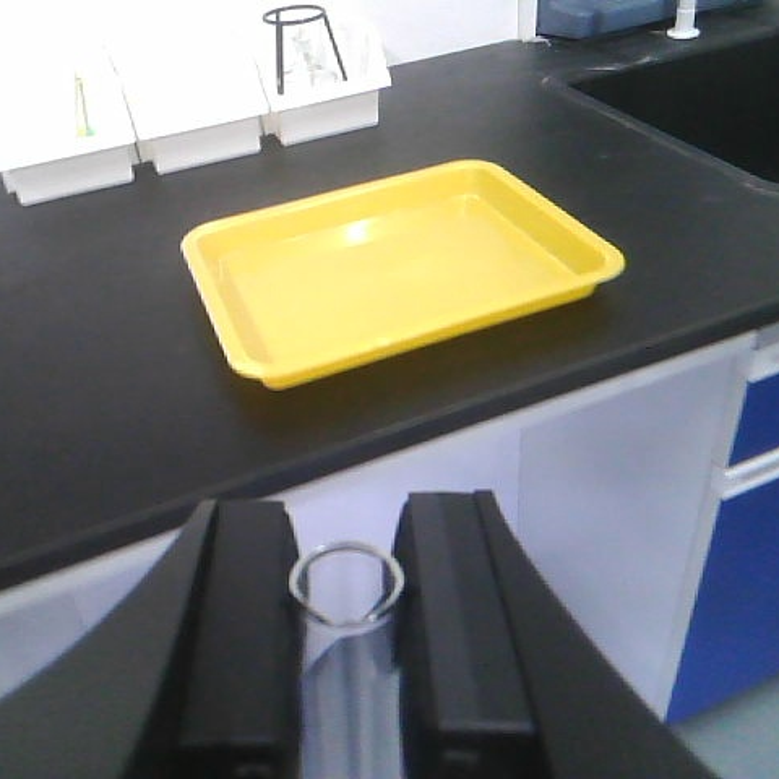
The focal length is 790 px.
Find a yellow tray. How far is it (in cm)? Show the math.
Position in the image: (340, 279)
Endpoints: (211, 316), (560, 209)
Size in the image = sqrt((560 - 211)^2 + (316 - 209)^2) = 365 px
Actual size: about 33.1 cm
Depth = focal length * actual size / size in the image = 790 * 33.1 / 365 = 71.6 cm
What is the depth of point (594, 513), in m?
1.06
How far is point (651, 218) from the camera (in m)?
0.77
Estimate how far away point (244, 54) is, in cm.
96.0
